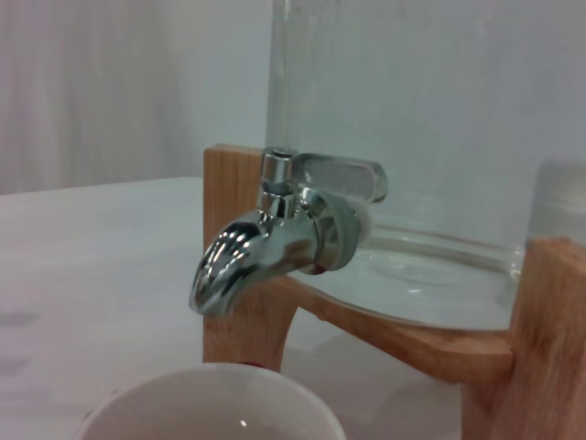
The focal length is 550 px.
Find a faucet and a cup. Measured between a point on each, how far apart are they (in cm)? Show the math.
Faucet: pixel (306, 226), depth ≈ 19.5 cm
Cup: pixel (212, 401), depth ≈ 20.0 cm
Gap across the image ≈ 7.1 cm
Depth gap = 20.0 − 19.5 = 0.5 cm
Distance = √(gap across the image² + depth gap²) = √(7.1² + 0.5²) = 7.1 cm
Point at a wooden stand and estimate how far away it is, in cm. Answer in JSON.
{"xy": [532, 399], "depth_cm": 18.7}
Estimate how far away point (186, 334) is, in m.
0.381
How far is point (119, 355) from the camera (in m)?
0.352
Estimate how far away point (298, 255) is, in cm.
19.7
